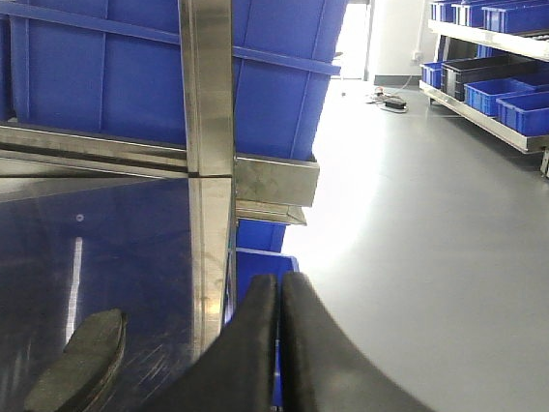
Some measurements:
(1) Range to the spot at pixel (301,132)? Round it.
Solution: 0.75 meters.
(2) Seen from the camera, which is farther off, the spot at pixel (125,358) or the spot at pixel (69,254)?
Solution: The spot at pixel (69,254).
(3) The spot at pixel (363,241) or the spot at pixel (131,90), farther from camera?
Solution: The spot at pixel (363,241).
(4) Let me know the depth of the spot at pixel (219,305). Round it.
Solution: 0.39 meters.
(5) Checking: how far is the spot at pixel (104,56) from my camera right now? Round it.
Solution: 0.67 meters.
